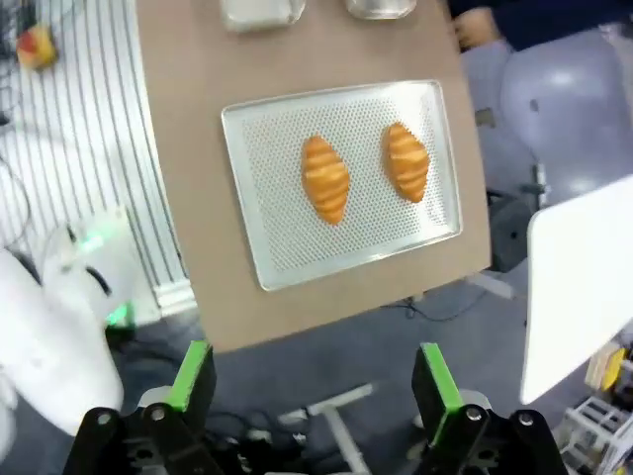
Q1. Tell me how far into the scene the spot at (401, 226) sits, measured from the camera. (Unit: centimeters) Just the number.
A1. 64.5

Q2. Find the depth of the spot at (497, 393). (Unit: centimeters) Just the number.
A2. 212.0

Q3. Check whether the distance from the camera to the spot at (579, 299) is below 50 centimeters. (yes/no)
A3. No

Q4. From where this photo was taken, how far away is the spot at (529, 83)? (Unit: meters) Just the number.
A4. 1.723

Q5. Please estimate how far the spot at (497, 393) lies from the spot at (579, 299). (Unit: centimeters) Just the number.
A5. 159.3

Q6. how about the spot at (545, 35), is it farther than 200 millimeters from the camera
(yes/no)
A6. Yes

